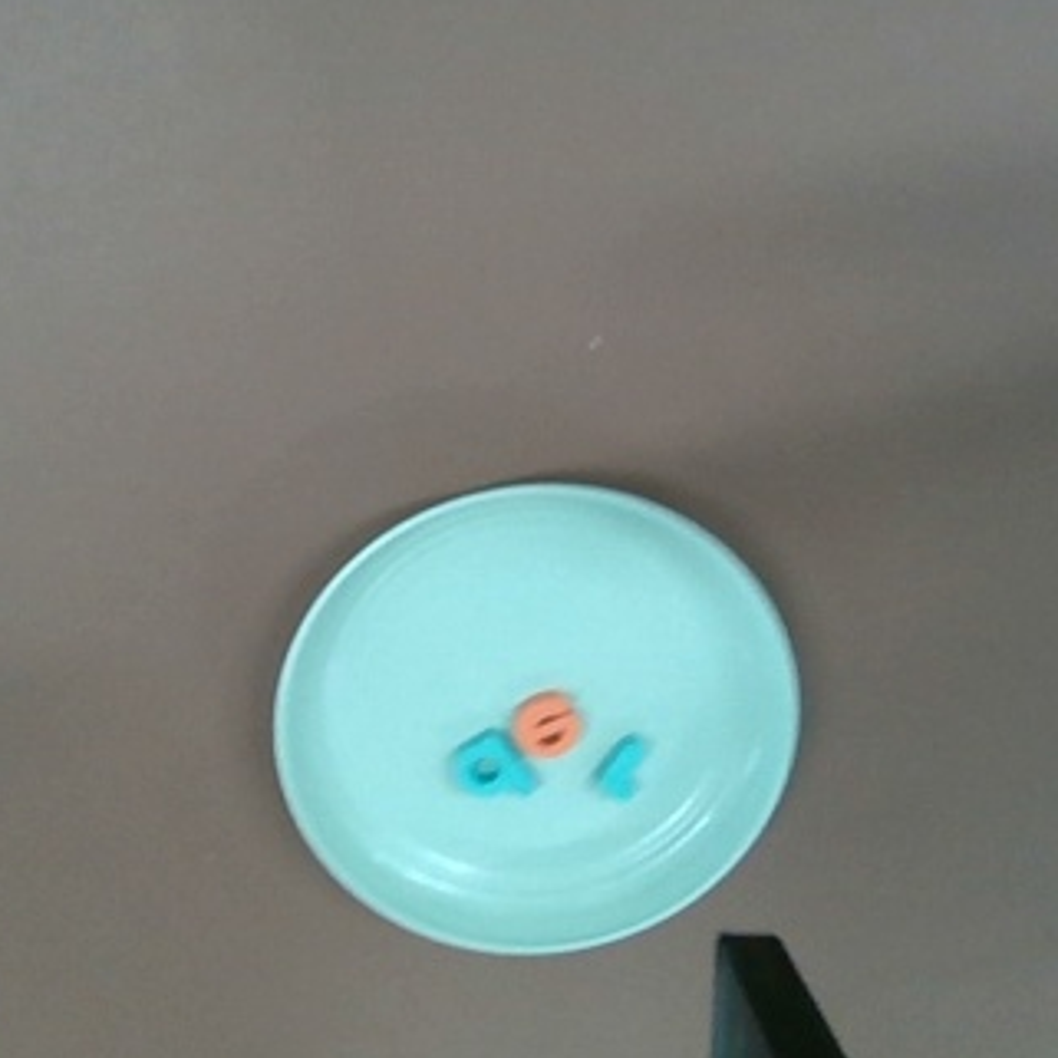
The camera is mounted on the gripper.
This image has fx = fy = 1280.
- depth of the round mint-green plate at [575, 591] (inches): 19.3
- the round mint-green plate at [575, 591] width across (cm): 19.9
